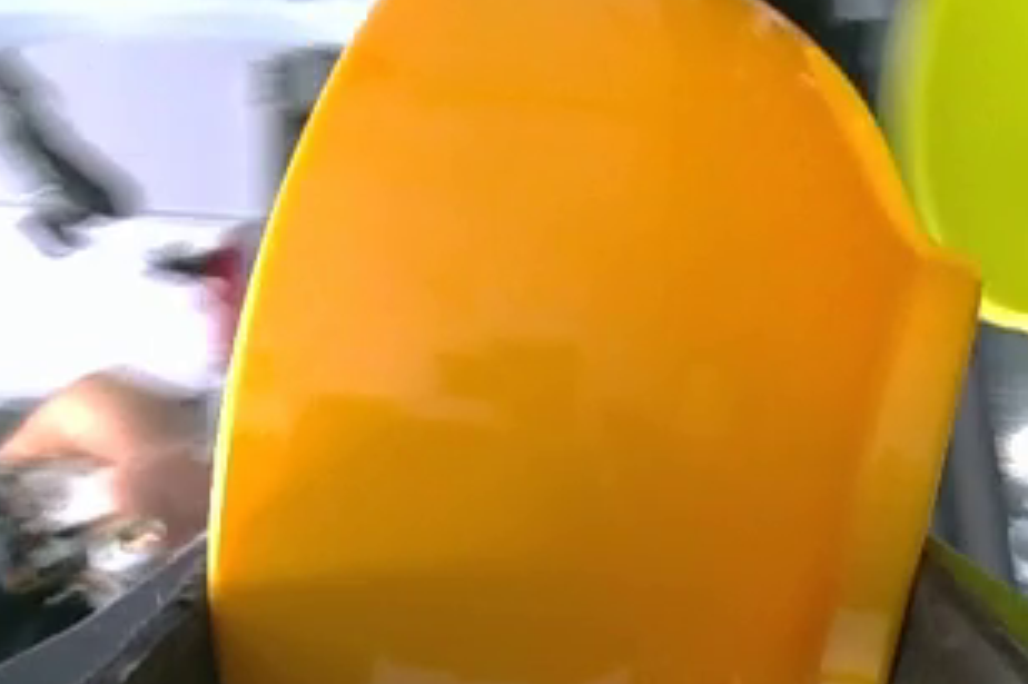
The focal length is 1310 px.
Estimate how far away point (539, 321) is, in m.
0.110
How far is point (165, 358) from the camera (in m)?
3.232
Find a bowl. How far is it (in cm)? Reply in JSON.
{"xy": [605, 331], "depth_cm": 11.1}
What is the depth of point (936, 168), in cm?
30.8
